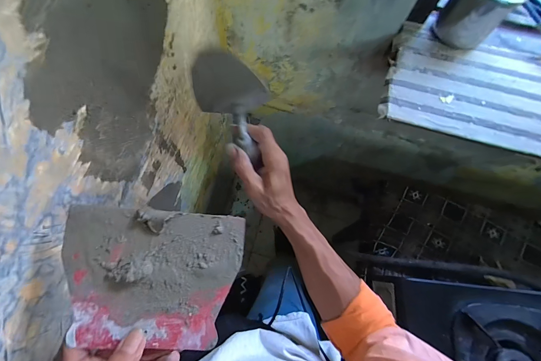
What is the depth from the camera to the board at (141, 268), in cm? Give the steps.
Opposite edges: (61, 254), (243, 254)
True span across the line of sight ≈ 18.0 cm
Apparent span = 243 − 61 = 182 px
Focal length ≈ 270 px
Depth = focal length × true span ÷ apparent span = 270 × 18.0 ÷ 182 = 26.7 cm
